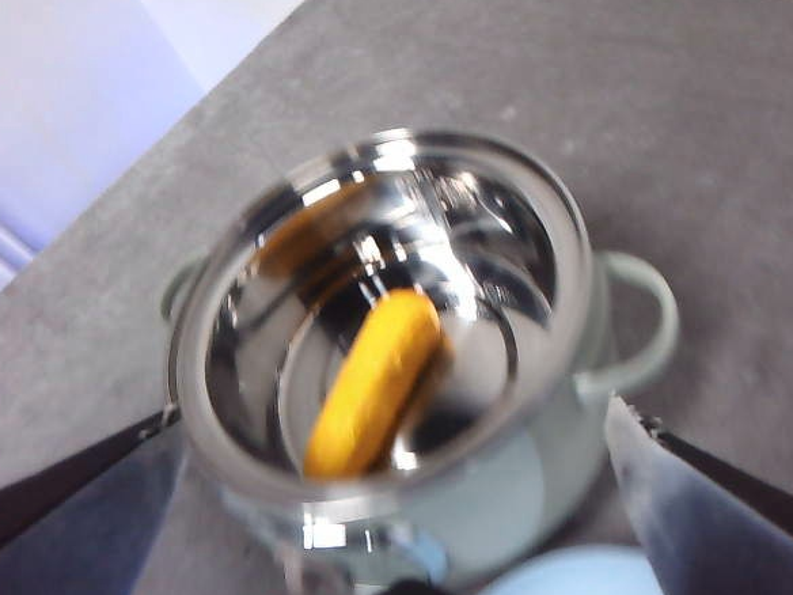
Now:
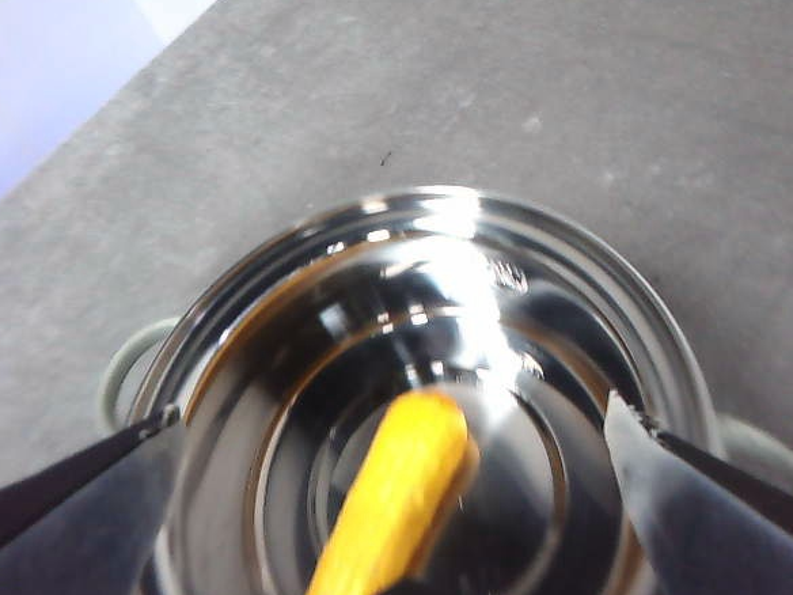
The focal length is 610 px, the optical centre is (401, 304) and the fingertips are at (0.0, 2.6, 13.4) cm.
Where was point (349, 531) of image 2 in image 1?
[345, 385]
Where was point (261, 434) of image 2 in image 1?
[289, 335]
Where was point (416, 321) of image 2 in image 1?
[400, 257]
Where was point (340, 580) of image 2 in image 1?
[337, 416]
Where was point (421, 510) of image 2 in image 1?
[400, 370]
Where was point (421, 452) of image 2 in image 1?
[398, 327]
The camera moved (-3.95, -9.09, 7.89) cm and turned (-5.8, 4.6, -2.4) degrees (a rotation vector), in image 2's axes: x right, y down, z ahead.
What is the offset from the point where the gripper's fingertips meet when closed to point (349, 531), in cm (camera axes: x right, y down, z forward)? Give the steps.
Same point in image 1: (345, 385)
Lens distortion: small
Without the rotation = (345, 385) rotated by (5.8, -4.6, 2.4) degrees = (294, 320)
Parallax in y = 320 - 531 = -211 px
Pixels from centre = 320 - 304 = 16 px
Depth = (focal length * move down - pixels from centre * move ahead) / parallax = (610 * (-9.09) - 16 * 7.89) / (-211) = (-5544.9 - 126.24) / (-211) = -5671.14 / (-211) = 26.9 cm
Right of the camera = (x - centre x) * depth / focal length = (349 - 401) * 26.9 / 610 = -2.3 cm
Down from the camera = (y - centre y) * depth / focal length = (531 - 304) * 26.9 / 610 = 10.0 cm
Offset = (right, down, depth) - fingertips = (-2.3, 10.0, 26.9) - (0.0, 2.6, 13.4) = (-2.3, 7.4, 13.5) cm
Would the fingertips close on that exact spot? no
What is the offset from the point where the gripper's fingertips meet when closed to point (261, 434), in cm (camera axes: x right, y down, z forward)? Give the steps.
Same point in image 1: (289, 335)
Lens distortion: small
Without the rotation = (289, 335) rotated by (5.8, -4.6, 2.4) degrees = (238, 267)
Parallax in y = 267 - 434 = -167 px
Pixels from centre = 267 - 304 = -37 px
Depth = (focal length * move down - pixels from centre * move ahead) / parallax = (610 * (-9.09) - (-37) * 7.89) / (-167) = (-5544.9 - (-291.93)) / (-167) = -5252.97 / (-167) = 31.5 cm
Right of the camera = (x - centre x) * depth / focal length = (261 - 401) * 31.5 / 610 = -7.2 cm
Down from the camera = (y - centre y) * depth / focal length = (434 - 304) * 31.5 / 610 = 6.7 cm
Offset = (right, down, depth) - fingertips = (-7.2, 6.7, 31.5) - (0.0, 2.6, 13.4) = (-7.2, 4.1, 18.1) cm
Would the fingertips close on that exact spot? no
